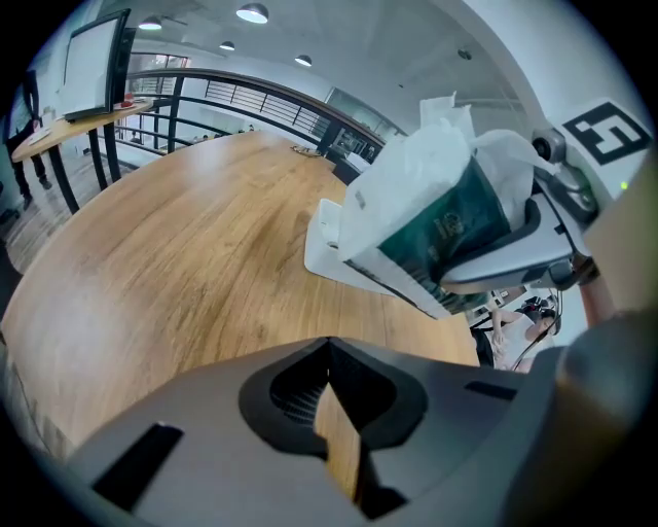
I'd like the distance from the camera to the green wrapper. Use centimetres. No need to be exact. Digits only.
Answer:
7
